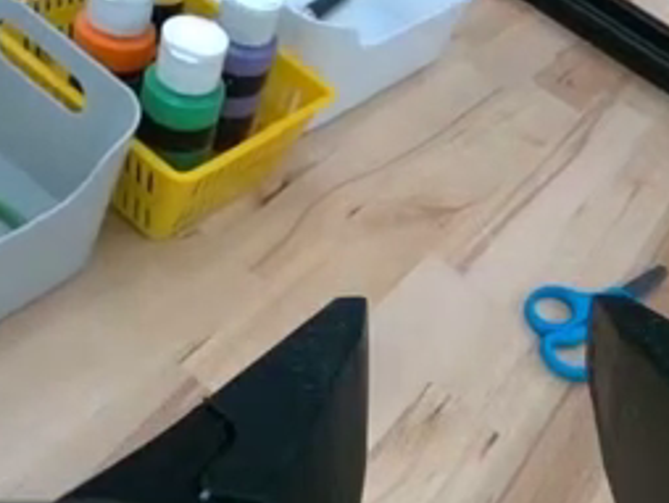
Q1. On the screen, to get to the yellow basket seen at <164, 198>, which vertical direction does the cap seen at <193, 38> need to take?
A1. Down

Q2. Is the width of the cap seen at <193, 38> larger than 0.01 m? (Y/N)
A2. Y

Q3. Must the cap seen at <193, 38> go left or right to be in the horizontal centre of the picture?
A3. Right

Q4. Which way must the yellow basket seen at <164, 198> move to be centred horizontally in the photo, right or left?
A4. Right

